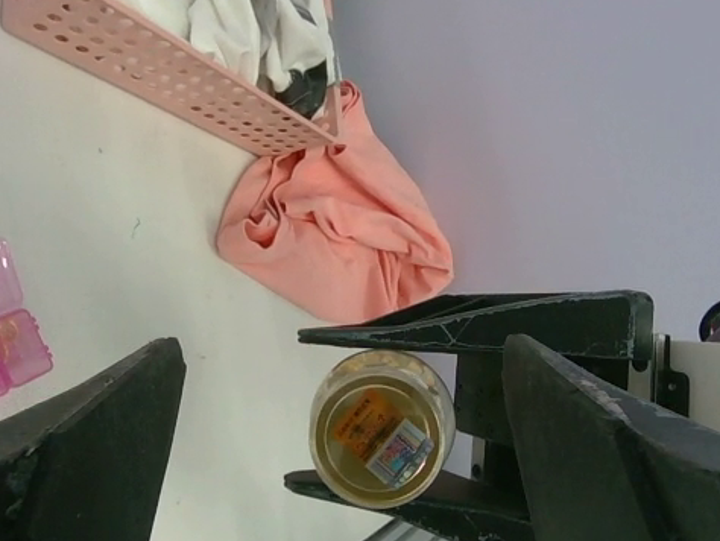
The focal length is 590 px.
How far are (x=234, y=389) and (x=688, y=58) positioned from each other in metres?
0.582

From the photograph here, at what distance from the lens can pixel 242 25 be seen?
1.530 feet

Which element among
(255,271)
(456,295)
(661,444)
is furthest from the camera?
(255,271)

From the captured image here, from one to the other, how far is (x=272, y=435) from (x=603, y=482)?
45.0 centimetres

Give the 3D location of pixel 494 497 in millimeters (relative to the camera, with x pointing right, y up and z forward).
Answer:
(49, -83, 216)

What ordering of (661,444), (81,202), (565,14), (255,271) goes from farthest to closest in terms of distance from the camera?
(565,14)
(255,271)
(81,202)
(661,444)

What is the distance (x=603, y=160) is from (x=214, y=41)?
454mm

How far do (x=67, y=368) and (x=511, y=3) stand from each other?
2.141 feet

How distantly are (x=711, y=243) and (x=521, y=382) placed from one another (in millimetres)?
597

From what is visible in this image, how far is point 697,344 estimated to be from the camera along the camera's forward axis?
7.48 inches

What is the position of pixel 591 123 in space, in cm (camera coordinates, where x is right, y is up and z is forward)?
(26.7, 16.9, 68.6)

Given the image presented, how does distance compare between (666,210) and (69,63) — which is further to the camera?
(666,210)

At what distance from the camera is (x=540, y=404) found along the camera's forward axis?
0.121m

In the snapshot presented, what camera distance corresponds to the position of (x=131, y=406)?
0.113 m

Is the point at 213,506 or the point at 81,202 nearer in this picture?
the point at 81,202

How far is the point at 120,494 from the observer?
0.107 meters

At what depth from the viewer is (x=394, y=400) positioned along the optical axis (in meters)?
0.172

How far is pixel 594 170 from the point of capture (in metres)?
0.683

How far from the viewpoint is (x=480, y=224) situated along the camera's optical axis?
0.747 meters

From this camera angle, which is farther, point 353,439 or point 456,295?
point 456,295

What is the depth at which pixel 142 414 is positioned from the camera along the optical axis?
118 mm

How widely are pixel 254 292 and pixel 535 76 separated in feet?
1.439

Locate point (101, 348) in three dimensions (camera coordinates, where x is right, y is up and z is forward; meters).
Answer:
(-0.171, -0.052, 0.387)
